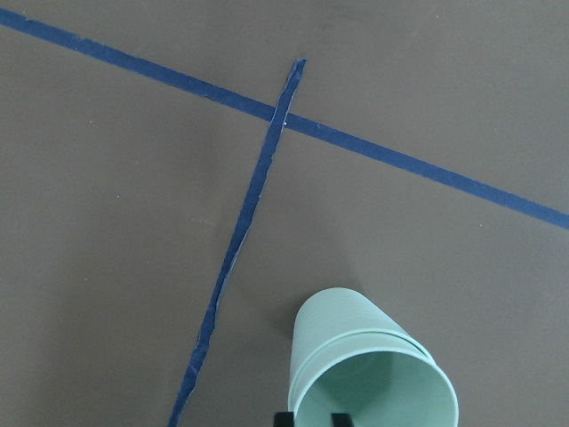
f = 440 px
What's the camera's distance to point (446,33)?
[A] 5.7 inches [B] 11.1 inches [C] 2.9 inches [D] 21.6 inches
B
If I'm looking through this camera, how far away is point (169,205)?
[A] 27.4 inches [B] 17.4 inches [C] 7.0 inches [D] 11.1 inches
D
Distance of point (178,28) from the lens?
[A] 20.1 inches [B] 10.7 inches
B
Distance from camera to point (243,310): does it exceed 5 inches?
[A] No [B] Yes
B
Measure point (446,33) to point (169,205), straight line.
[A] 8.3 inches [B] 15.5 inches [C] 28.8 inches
A
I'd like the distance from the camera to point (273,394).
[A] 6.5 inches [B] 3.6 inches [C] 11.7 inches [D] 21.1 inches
C
